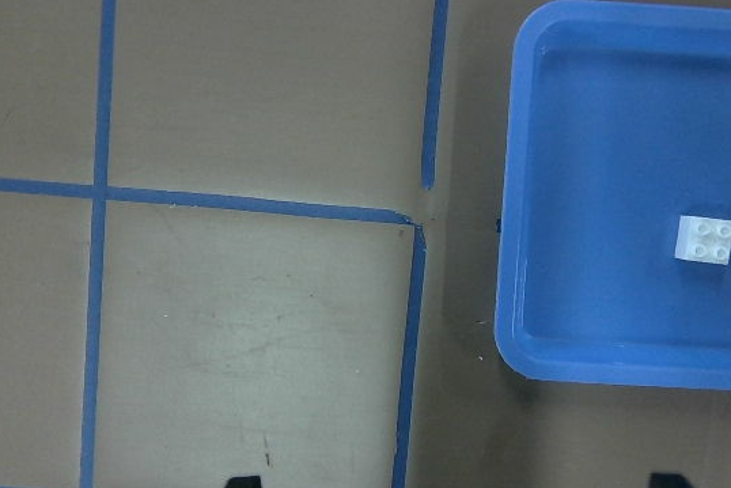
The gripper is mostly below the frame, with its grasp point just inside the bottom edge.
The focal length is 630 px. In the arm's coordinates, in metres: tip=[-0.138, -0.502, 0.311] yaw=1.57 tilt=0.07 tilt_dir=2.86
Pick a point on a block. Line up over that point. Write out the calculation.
Block: at (703, 238)
Going straight down, the gripper lands at: (421, 312)
Gap right in the picture ≈ 0.204 m
Gap up in the picture ≈ 0.053 m
Picture right, in the arm's axes = (cos(yaw), sin(yaw)) = (cos(1.57), sin(1.57)) = (0.001, 1.000)
Picture up, in the arm's axes = (-sin(yaw), cos(yaw)) = (-1.000, 0.001)
Move = gap right * picture right + gap up * picture up = 0.204 * (0.001, 1.000) + 0.053 * (-1.000, 0.001) = (-0.053, 0.204) m
New position = tip + move = (-0.138, -0.502) + (-0.053, 0.204) = (-0.191, -0.298) m
Distance to move = sqrt((-0.053)^2 + 0.204^2) = 0.211 m
Lined up to begin with (within 0.02 m)? 0.211 >= 0.02, so no
